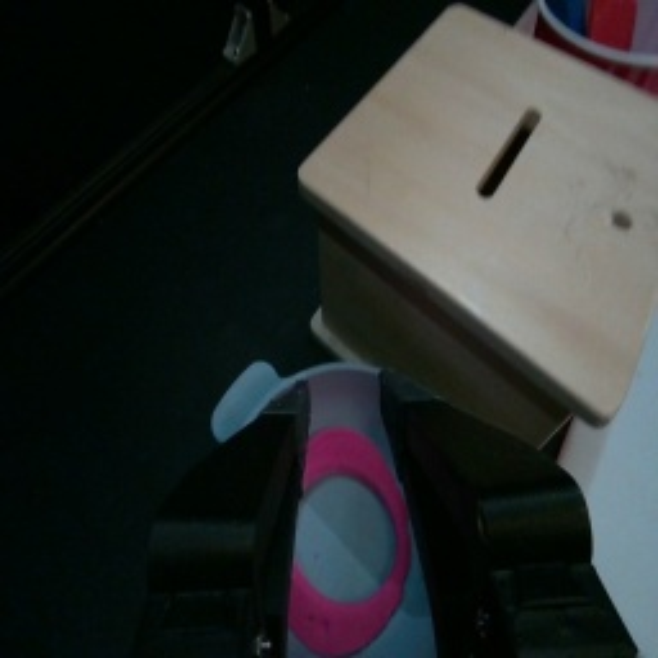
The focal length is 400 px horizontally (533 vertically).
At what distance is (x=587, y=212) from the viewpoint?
0.165 metres

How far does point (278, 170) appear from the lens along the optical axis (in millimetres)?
334

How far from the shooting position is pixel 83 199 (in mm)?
318

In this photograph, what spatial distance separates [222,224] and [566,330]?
24.7cm

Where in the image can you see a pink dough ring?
(314, 543)

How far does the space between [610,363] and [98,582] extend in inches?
10.02

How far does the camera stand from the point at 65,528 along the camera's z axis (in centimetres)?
22.8

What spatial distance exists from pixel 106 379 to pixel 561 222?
26.9cm

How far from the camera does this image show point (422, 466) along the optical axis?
0.339 ft

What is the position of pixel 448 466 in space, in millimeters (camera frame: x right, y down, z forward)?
(25, 22, 85)

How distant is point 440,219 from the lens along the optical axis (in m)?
0.166

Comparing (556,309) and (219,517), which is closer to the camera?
(219,517)

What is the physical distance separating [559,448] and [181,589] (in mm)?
220

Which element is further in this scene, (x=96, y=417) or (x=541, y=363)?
(x=96, y=417)

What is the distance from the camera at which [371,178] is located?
0.175 m

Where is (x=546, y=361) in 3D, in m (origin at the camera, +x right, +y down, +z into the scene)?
(0.076, 0.008, 0.140)

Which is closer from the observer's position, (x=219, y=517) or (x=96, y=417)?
(x=219, y=517)

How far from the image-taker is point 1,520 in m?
0.231
